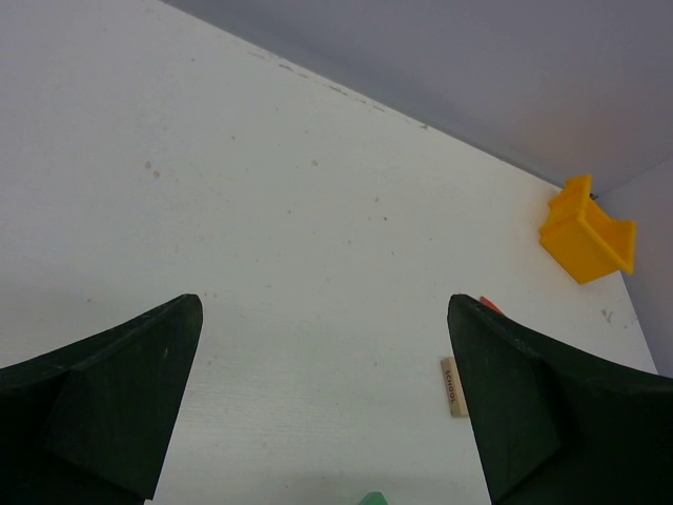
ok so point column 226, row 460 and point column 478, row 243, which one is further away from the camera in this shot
Point column 478, row 243, it's more distant.
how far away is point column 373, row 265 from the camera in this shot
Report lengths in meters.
That's 0.462 metres.
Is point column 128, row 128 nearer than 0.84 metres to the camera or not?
yes
